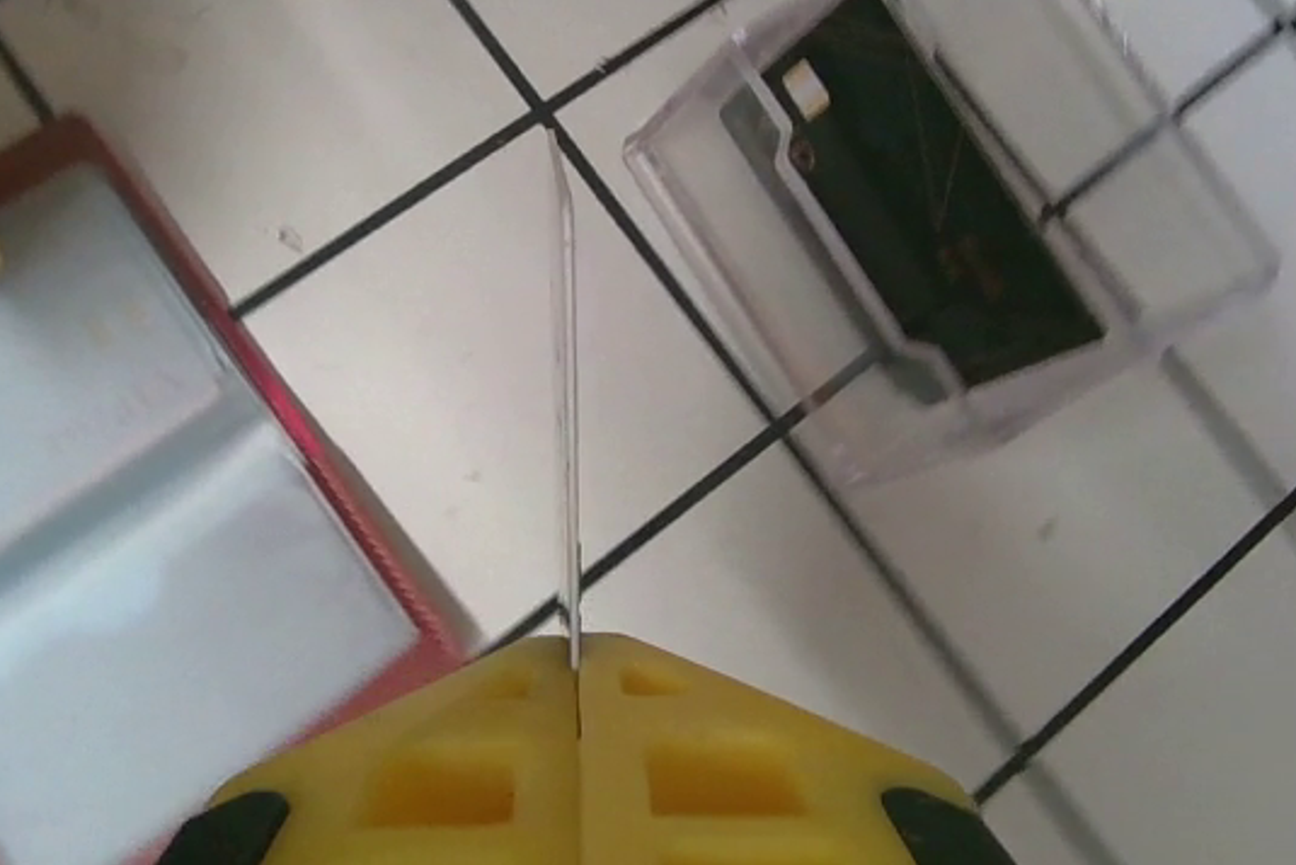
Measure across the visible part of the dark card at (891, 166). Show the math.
True size ≈ 8.6 cm
Opposite edges: (807, 39), (1026, 367)
Size in the image = √((1026 − 807)² + (367 − 39)²) = 394 px
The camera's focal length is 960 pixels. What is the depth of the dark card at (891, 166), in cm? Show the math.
Depth = focal length × true size ÷ size in the image = 960 × 8.6 ÷ 394 = 21.0 cm
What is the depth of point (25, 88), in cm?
22.8
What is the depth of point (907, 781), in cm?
6.3
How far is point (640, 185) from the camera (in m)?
0.243
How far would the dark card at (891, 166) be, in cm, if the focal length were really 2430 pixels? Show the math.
Depth = focal length × true size ÷ size in the image = 2430 × 8.6 ÷ 394 = 53.0 cm
